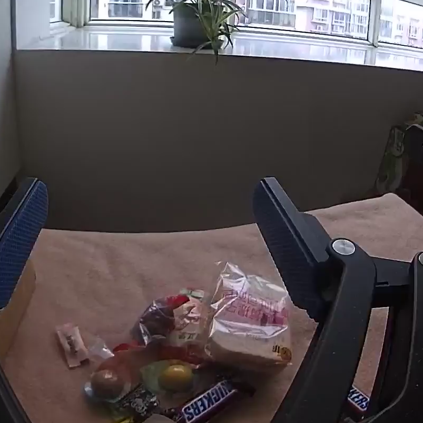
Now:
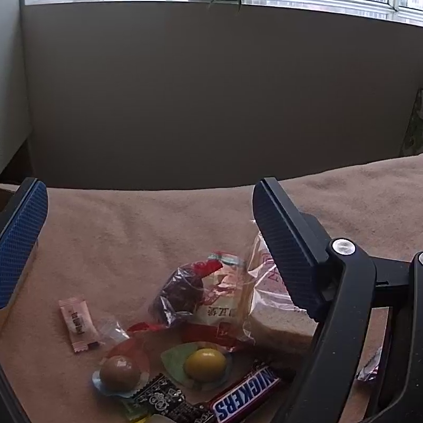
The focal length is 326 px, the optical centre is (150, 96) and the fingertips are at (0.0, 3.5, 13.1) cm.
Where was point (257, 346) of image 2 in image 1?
[217, 363]
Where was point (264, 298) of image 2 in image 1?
[222, 326]
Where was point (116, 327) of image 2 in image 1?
[103, 347]
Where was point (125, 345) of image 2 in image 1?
[111, 361]
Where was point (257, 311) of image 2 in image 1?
[216, 336]
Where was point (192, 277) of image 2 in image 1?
[165, 308]
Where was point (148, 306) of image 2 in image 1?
[129, 331]
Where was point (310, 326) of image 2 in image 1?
[261, 349]
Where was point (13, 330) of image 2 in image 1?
[19, 349]
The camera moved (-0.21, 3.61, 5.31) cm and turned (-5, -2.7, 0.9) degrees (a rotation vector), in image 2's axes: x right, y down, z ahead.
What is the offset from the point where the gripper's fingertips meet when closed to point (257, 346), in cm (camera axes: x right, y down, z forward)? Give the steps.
Match in image 1: (217, 363)
Lens distortion: too large to triangulate
Depth ≈ 16.0 cm
Right of the camera ≈ 7.1 cm
Down from the camera ≈ 16.6 cm
Offset = (right, down, depth) - fingertips = (7.1, 16.6, 16.0) - (0.0, 3.5, 13.1) = (7.1, 13.1, 2.9) cm
Would closing now pinch that exact spot? no
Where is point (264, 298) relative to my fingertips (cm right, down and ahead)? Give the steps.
Match in image 1: (222, 326)
Lens distortion: too large to triangulate
Depth ≈ 17.6 cm
Right of the camera ≈ 7.6 cm
Down from the camera ≈ 13.5 cm
Offset = (right, down, depth) - fingertips = (7.6, 13.5, 17.6) - (0.0, 3.5, 13.1) = (7.6, 10.0, 4.5) cm
Would closing now pinch that exact spot? no
